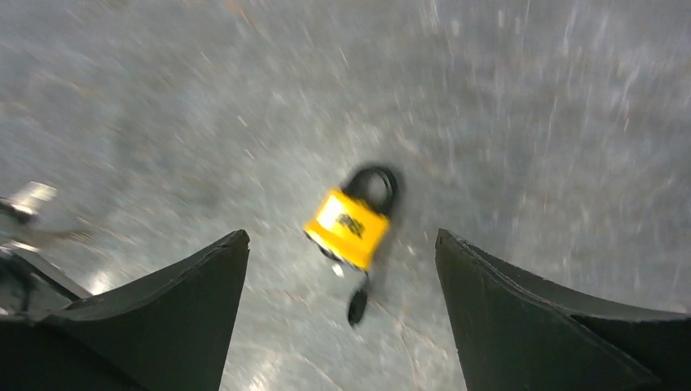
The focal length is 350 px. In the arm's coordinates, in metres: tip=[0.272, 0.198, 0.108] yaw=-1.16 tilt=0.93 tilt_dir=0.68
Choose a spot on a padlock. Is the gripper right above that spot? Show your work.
Padlock: at (350, 224)
Spot straight below the gripper: (381, 224)
Offset right in the image ≈ -0.019 m
Offset up in the image ≈ -0.001 m
Image right, in the arm's axes = (cos(yaw), sin(yaw)) = (cos(-1.16), sin(-1.16)) = (0.399, -0.917)
Image up, in the arm's axes = (-sin(yaw), cos(yaw)) = (0.917, 0.399)
Move = offset right × image right + offset up × image up = -0.019 × (0.399, -0.917) + (-0.001) × (0.917, 0.399) = (-0.008, 0.017) m
New position = tip + move = (0.272, 0.198) + (-0.008, 0.017) = (0.264, 0.215) m
Distance to move = √((-0.008)² + 0.017²) = 0.019 m
Lined up (within 0.02 m)? 0.019 < 0.02, so yes
